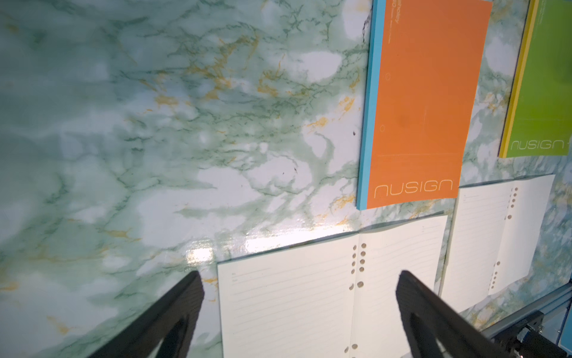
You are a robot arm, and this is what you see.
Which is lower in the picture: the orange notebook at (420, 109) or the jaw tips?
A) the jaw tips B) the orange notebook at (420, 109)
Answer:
A) the jaw tips
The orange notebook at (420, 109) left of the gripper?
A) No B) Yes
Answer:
A) No
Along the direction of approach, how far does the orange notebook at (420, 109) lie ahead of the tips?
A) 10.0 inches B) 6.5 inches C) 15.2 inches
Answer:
B) 6.5 inches
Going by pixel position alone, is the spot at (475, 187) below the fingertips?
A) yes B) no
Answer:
B) no
